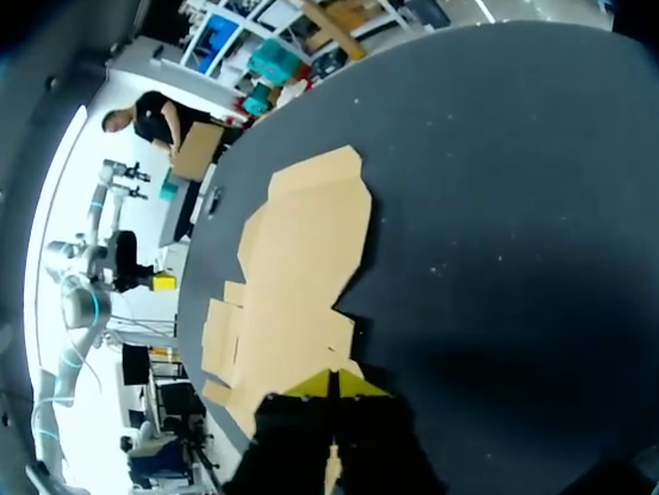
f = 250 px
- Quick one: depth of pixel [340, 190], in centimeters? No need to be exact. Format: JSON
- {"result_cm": 27}
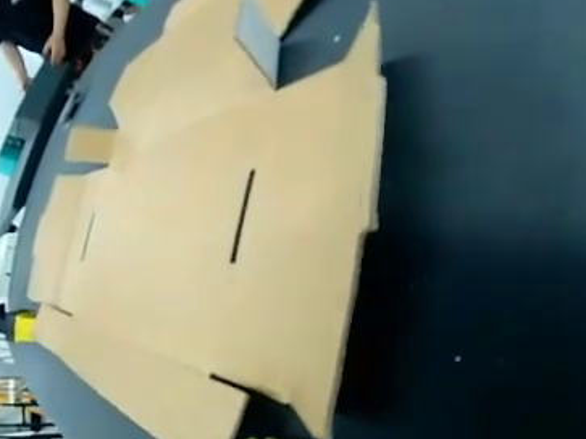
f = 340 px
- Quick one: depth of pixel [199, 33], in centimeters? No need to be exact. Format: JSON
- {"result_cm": 26}
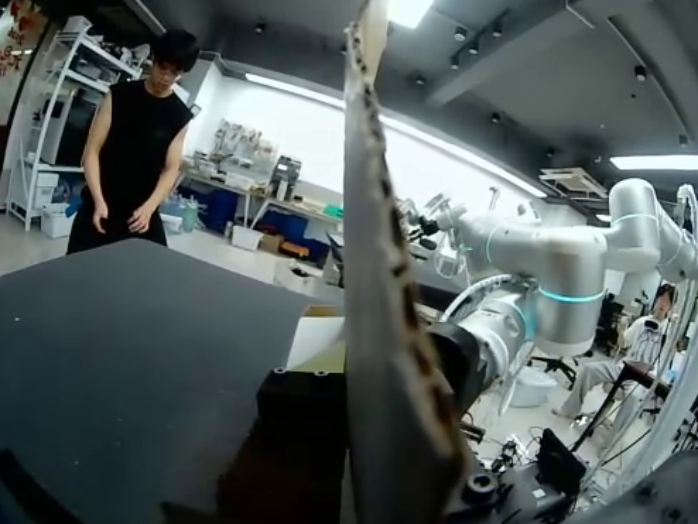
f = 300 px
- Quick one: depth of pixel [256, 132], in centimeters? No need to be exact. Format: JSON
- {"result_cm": 438}
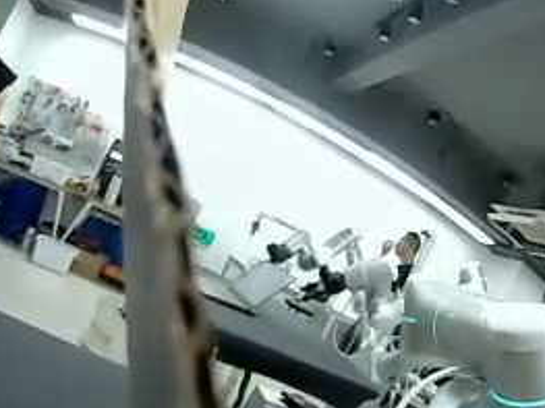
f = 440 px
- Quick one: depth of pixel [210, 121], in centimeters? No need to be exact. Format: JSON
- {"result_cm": 488}
